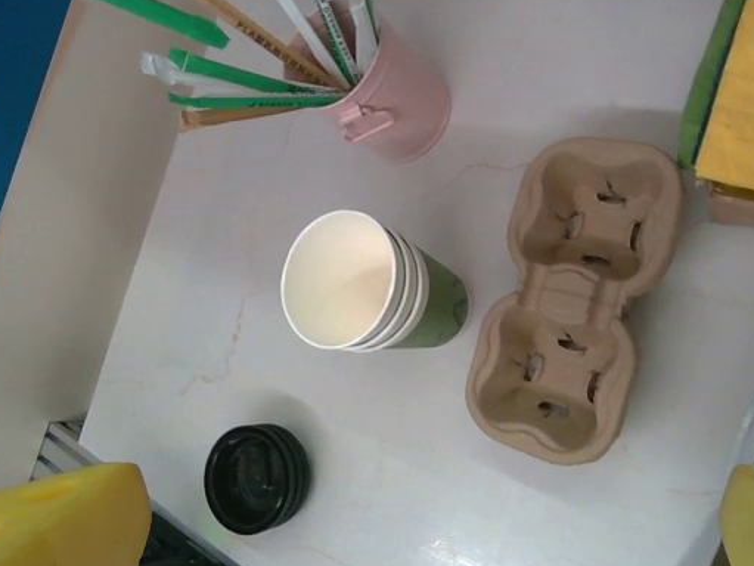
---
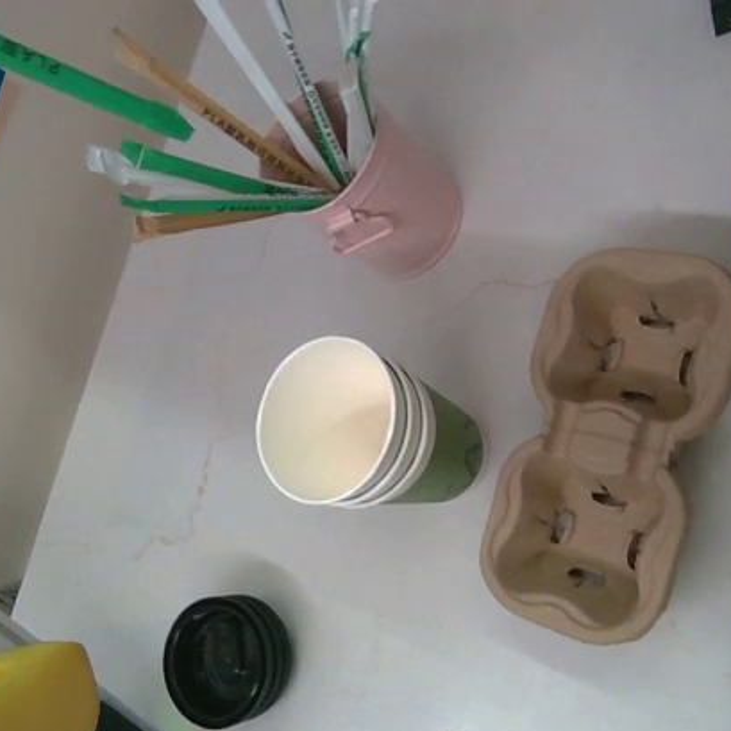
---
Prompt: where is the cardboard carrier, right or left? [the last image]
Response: Right.

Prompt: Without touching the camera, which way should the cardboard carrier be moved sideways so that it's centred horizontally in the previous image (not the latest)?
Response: Left.

